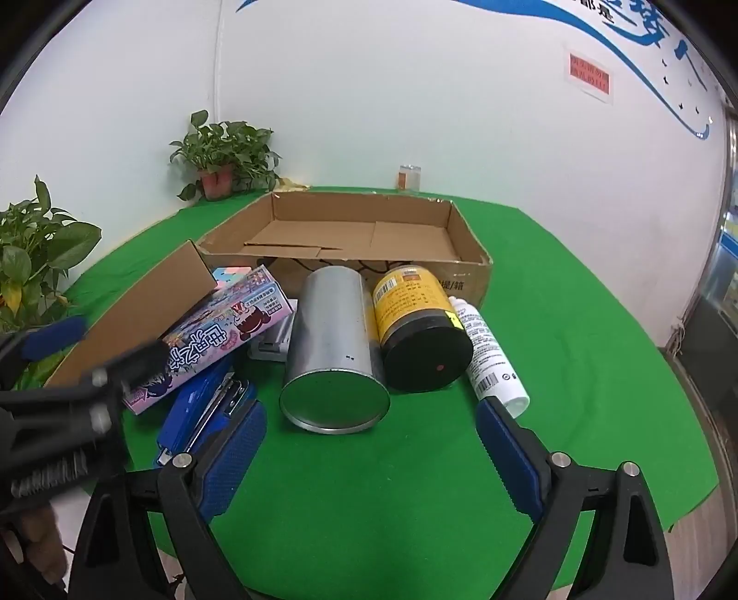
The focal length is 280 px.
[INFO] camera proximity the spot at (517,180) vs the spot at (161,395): spot at (161,395)
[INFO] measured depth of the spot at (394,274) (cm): 32
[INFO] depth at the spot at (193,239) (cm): 63
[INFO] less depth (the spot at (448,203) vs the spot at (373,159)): spot at (448,203)
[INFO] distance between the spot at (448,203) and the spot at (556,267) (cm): 31
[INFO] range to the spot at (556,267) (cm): 57
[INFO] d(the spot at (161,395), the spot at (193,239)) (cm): 59
